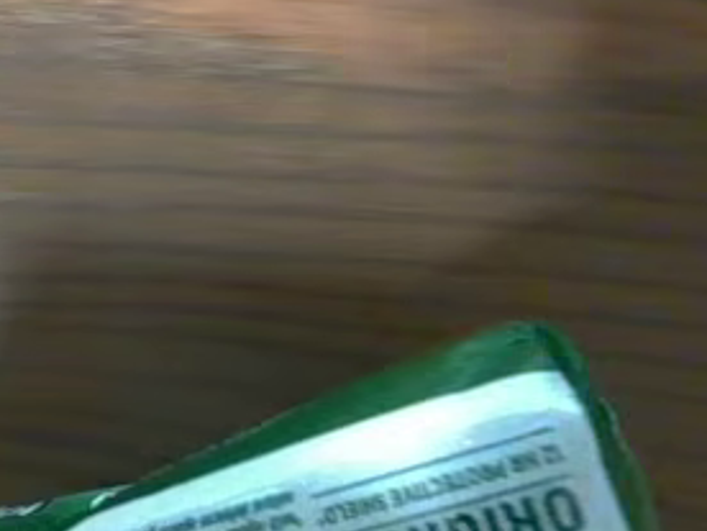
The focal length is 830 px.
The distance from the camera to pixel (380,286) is 4.1 inches.
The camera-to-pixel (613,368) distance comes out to 4.2 inches.
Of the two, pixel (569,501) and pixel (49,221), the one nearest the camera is pixel (569,501).
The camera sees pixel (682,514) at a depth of 4.2 inches.
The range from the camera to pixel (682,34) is 4.3 inches.
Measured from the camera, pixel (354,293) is 4.1 inches away.
